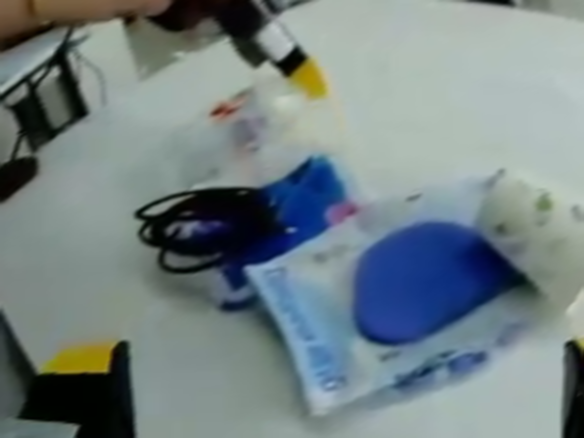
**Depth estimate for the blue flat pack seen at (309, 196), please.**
~11.3 inches

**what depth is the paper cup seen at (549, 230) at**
~6.5 inches

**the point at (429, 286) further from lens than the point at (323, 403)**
yep

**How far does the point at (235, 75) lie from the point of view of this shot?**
~23.2 inches

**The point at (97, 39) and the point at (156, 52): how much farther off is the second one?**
~74.6 inches

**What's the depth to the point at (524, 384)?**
~6.5 inches

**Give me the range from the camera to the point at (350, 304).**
~8.8 inches

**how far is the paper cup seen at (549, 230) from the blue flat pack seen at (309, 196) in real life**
~6.8 inches

